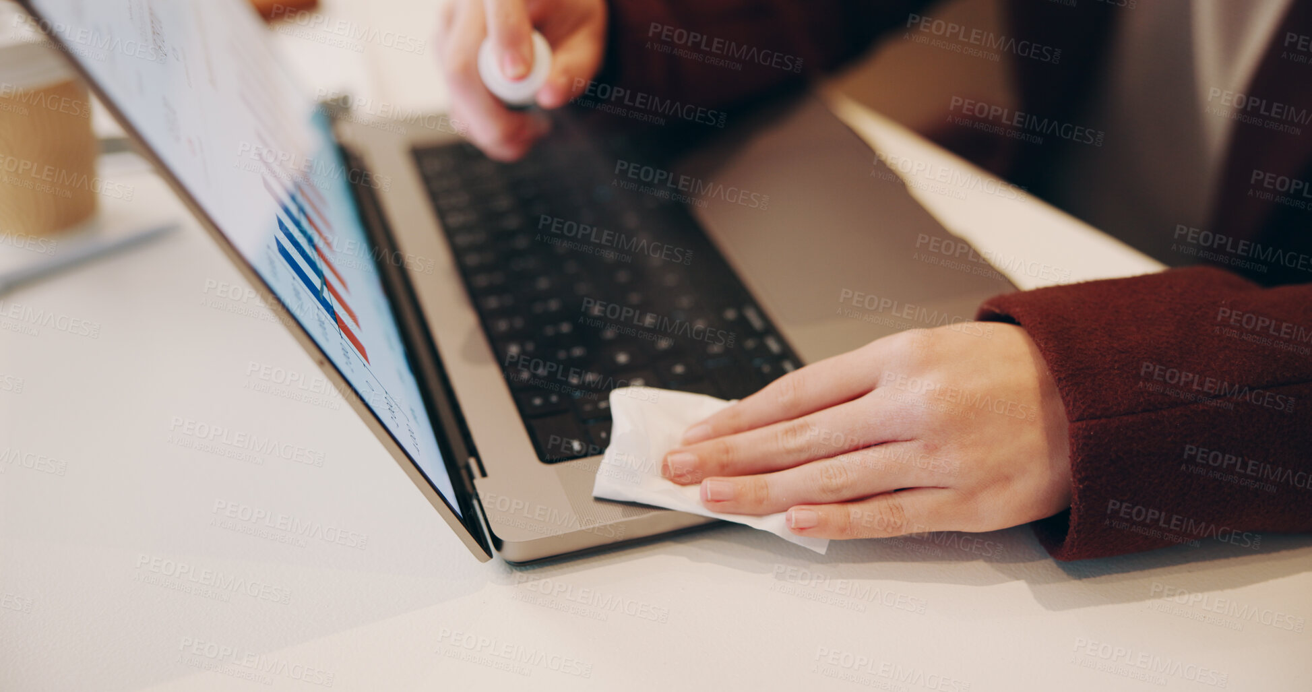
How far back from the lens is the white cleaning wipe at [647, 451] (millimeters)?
That's 336 mm.
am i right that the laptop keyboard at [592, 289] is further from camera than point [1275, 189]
nope
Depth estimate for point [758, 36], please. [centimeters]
Point [758, 36] sits about 58.9 cm away.
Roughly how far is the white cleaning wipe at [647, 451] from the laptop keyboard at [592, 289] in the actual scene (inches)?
roughly 5.2 in
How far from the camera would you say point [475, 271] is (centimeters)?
Somewhere near 45.7 cm.
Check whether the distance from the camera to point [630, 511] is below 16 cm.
nope
